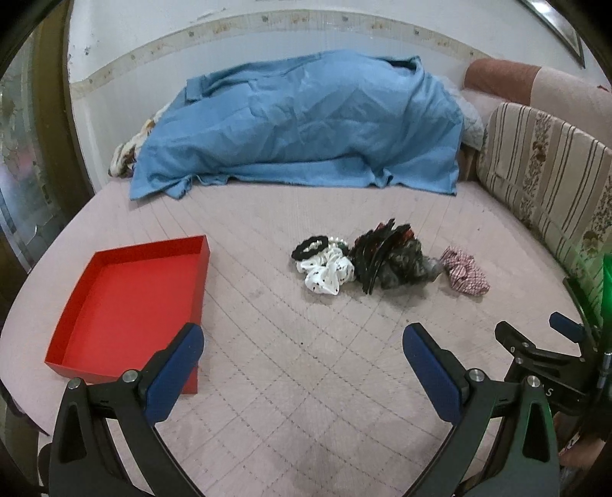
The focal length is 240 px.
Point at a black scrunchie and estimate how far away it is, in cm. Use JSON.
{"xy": [302, 252], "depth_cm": 32.7}
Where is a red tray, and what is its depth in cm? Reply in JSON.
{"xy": [132, 299], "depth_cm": 27.5}
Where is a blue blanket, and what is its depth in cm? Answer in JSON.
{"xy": [343, 118], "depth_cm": 51.2}
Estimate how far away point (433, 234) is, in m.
0.403
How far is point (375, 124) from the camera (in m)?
0.515
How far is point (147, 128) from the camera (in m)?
0.620
